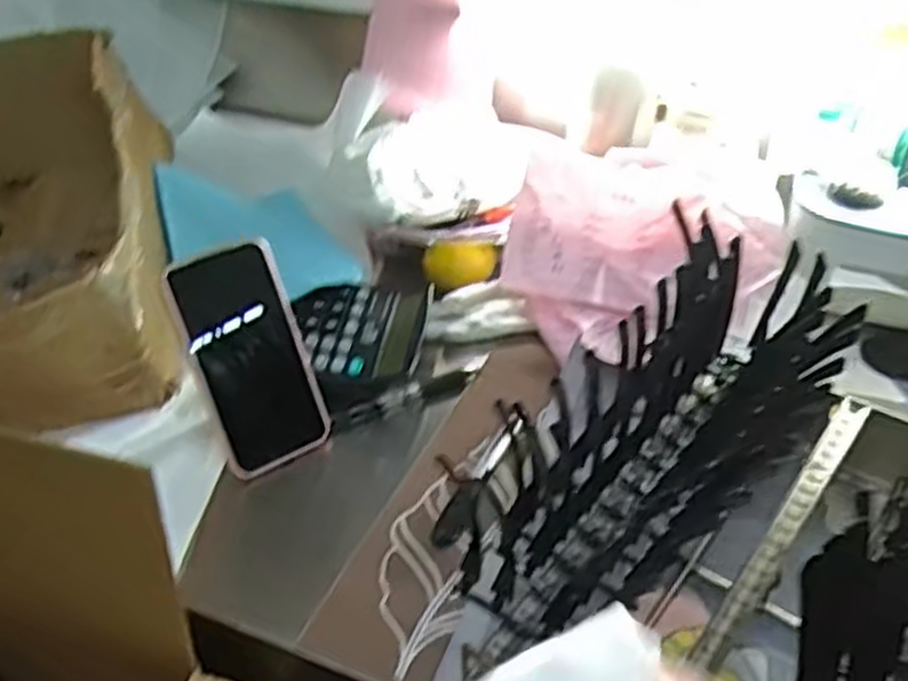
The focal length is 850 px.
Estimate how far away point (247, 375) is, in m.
0.605
